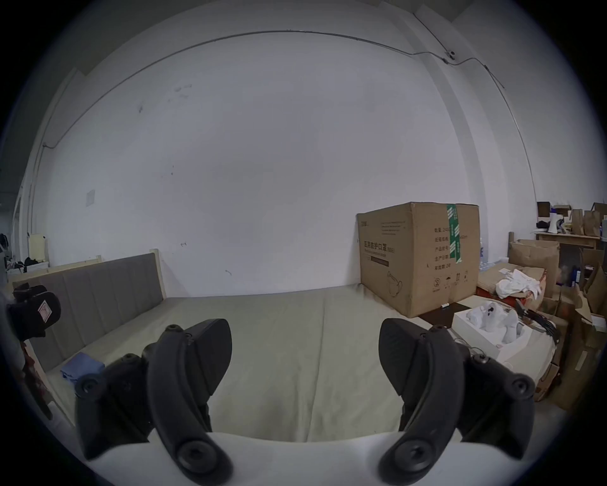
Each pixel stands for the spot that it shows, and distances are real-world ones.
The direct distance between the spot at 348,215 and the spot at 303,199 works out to 337mm.
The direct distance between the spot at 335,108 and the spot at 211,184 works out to 1115mm.
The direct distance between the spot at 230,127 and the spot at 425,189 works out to 1634mm.
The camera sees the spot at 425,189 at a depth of 1254mm.
